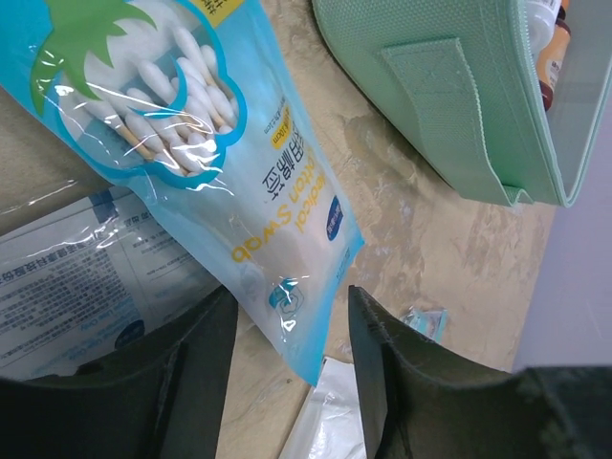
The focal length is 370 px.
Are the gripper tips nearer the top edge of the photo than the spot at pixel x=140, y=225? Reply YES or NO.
NO.

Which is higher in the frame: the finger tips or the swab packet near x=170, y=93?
The swab packet near x=170, y=93 is higher in the frame.

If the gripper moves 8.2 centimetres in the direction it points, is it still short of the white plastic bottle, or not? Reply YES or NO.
YES

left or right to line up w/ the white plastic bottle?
Going by the photo, right.

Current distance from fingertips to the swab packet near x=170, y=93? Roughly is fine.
The swab packet is 8 centimetres away.

